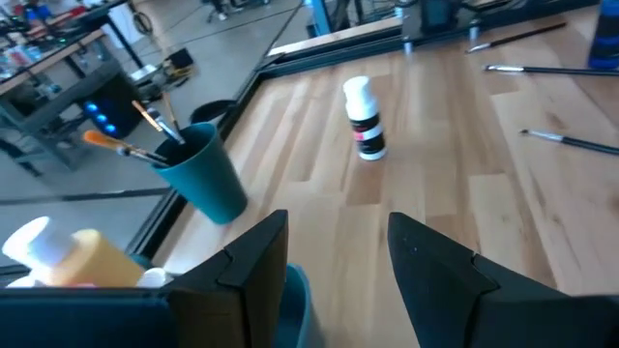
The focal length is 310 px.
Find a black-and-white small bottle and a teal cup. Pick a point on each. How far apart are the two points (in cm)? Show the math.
Black-and-white small bottle: at (362, 102), depth ≈ 33.5 cm
Teal cup: at (200, 173), depth ≈ 32.9 cm
Offset across the image ≈ 18.6 cm
Depth offset = 33.5 - 32.9 = 0.6 cm
Straight-line distance = √(offset across the image² + depth offset²) = √(18.6² + 0.6²) = 18.6 cm
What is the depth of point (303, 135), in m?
0.477
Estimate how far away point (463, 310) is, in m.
0.063
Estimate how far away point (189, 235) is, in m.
0.397
